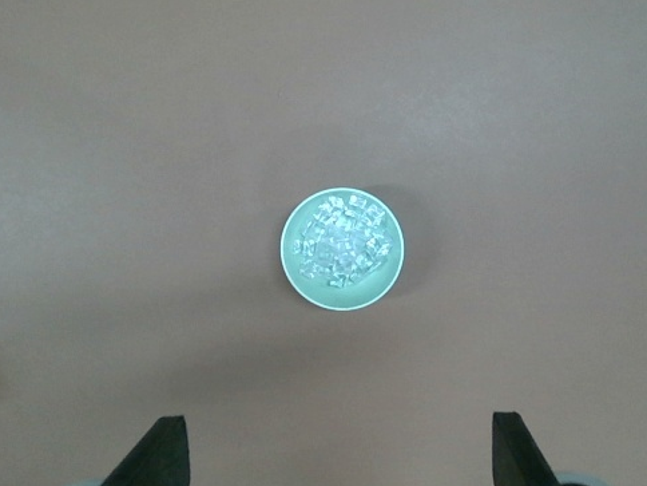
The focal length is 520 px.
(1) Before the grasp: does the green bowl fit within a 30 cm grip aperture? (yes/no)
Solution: yes
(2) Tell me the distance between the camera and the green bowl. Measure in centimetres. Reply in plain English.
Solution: The depth is 58.8 cm.
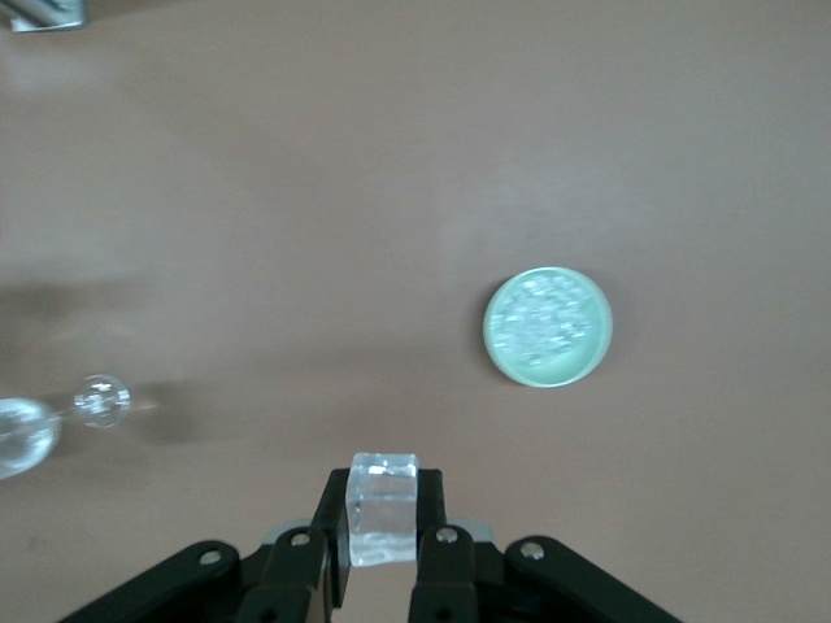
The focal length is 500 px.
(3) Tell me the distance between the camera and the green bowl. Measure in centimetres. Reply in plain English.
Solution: The depth is 58.3 cm.
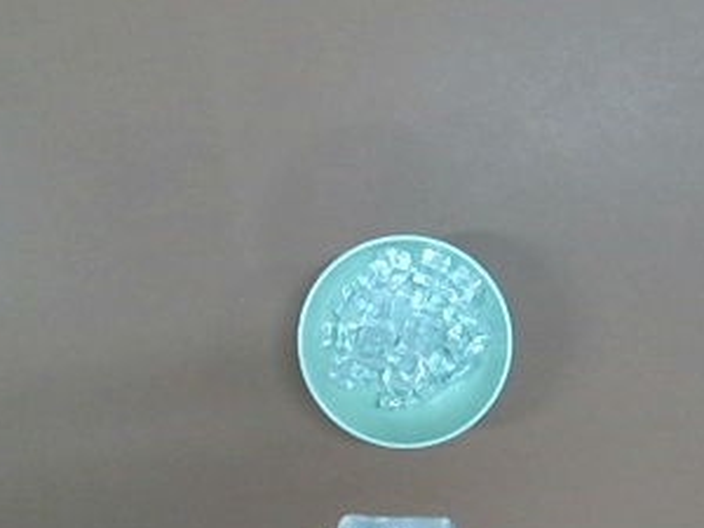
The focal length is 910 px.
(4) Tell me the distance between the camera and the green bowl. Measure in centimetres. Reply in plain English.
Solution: The depth is 59.2 cm.
